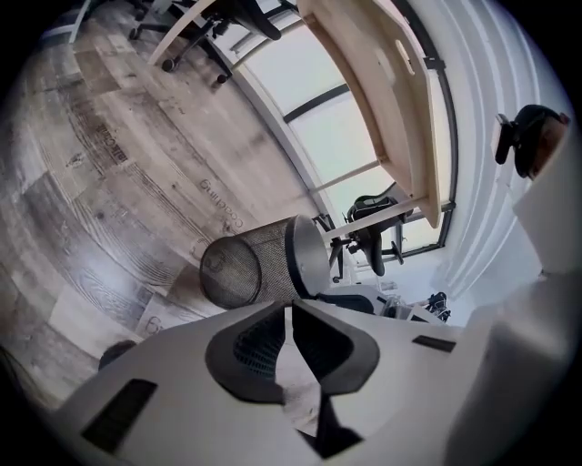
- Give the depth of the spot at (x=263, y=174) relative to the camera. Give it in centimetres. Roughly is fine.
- 70 cm.
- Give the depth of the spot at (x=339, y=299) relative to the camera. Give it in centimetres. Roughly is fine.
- 20 cm.
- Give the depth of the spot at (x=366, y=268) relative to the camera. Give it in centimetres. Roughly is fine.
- 209 cm.
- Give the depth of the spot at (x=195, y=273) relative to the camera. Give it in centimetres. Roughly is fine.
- 31 cm.
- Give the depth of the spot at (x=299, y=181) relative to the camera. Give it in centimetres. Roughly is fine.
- 114 cm.
